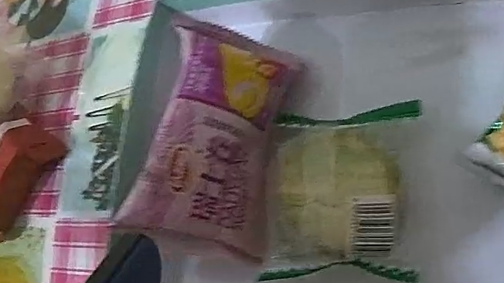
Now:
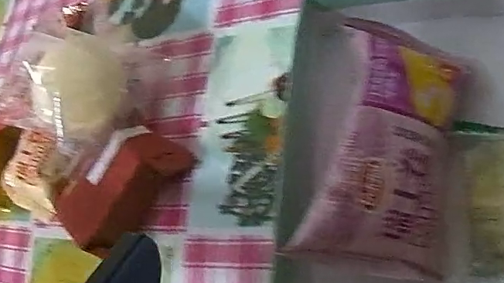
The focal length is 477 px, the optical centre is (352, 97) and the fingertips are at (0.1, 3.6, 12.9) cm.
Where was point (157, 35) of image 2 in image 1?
[45, 36]
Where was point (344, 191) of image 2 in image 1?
[156, 174]
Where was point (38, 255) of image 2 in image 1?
out of view
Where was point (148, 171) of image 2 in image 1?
[25, 159]
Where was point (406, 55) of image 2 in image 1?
[227, 52]
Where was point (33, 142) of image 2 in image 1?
out of view
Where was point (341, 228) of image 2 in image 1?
[154, 207]
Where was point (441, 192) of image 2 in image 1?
[258, 180]
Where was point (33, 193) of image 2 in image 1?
out of view
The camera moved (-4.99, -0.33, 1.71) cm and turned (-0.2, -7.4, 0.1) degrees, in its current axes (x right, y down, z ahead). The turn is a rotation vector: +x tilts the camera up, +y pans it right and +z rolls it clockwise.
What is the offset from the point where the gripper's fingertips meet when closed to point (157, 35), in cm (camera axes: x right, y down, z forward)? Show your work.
Same point in image 1: (45, 36)
Lens distortion: too large to triangulate
Depth: about 28.9 cm
Right of the camera: about -12.7 cm
Down from the camera: about -4.0 cm
From the fingertips = (right, down, depth) - fingertips = (-12.7, -4.0, 28.9) - (0.1, 3.6, 12.9) = (-12.8, -7.6, 16.0) cm
Between the fingers? no
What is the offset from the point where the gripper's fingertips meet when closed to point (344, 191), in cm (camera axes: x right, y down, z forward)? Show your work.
Same point in image 1: (156, 174)
Lens distortion: too large to triangulate
Depth: about 16.3 cm
Right of the camera = (x - centre x) * depth / focal length = (344 - 352) * 16.3 / 477 = -0.3 cm
Down from the camera = (y - centre y) * depth / focal length = (191 - 97) * 16.3 / 477 = 3.2 cm
From the fingertips = (right, down, depth) - fingertips = (-0.3, 3.2, 16.3) - (0.1, 3.6, 12.9) = (-0.4, -0.4, 3.4) cm
Between the fingers? no
